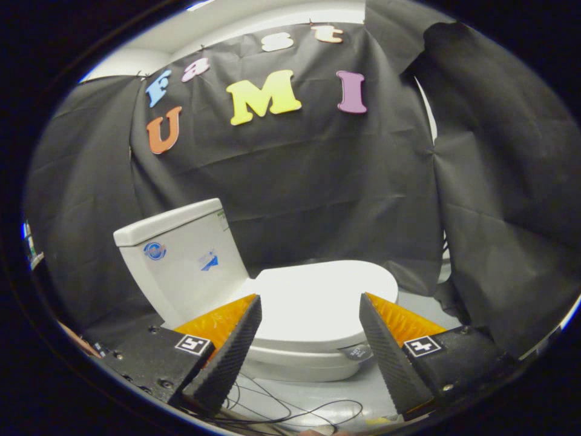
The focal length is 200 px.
The camera is separated from point (345,191) by 99.6 centimetres.
From where the picture was taken, the black cloth wall at (316,181) is about 100.0 centimetres away.
Point (272,254) is more remote from the camera than point (436,211) by 41.2 centimetres.
In camera coordinates, point (333,330) has a depth of 28.5 centimetres.
